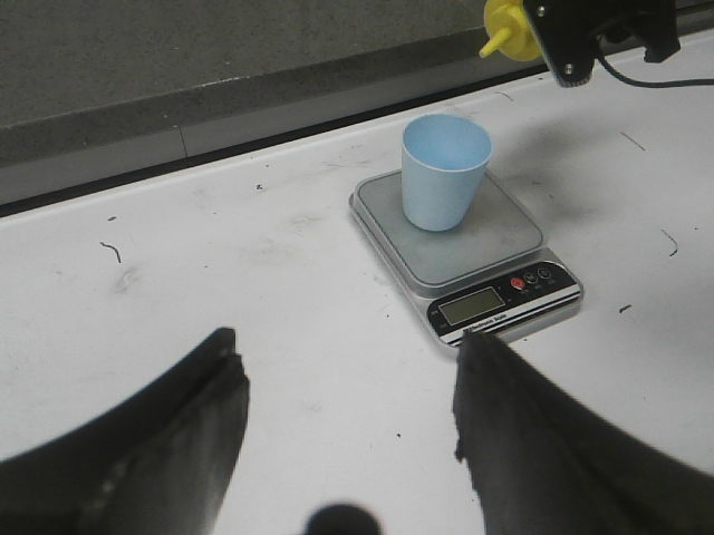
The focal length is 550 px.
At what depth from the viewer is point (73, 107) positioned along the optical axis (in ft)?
1.644

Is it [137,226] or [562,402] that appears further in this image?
[137,226]

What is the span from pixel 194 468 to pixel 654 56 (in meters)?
0.428

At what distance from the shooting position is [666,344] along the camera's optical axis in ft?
1.522

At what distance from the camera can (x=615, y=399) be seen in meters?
0.428

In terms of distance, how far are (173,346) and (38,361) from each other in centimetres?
10.2

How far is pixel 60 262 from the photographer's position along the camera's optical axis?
1.646 ft

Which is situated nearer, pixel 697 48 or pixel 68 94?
pixel 68 94

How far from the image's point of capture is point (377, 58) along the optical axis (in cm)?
60.7

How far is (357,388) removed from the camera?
0.427 meters

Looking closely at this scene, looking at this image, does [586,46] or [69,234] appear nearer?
[586,46]

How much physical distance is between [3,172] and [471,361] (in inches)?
21.24

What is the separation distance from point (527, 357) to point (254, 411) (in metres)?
0.222

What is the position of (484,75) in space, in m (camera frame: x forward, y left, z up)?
(0.719, -0.166, 0.219)

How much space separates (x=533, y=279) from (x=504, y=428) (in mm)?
407

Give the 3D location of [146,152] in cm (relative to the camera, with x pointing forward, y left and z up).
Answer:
(56.7, 21.8, 9.3)

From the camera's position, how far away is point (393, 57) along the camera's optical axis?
2.017 ft

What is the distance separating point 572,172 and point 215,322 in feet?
1.373

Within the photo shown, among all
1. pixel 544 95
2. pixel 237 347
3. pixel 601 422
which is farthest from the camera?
pixel 544 95

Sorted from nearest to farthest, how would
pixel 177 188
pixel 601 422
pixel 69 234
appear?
1. pixel 601 422
2. pixel 69 234
3. pixel 177 188

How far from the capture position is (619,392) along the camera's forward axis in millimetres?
433

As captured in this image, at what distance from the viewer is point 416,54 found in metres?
0.628

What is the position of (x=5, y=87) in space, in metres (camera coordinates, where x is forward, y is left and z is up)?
(0.519, 0.332, 0.146)
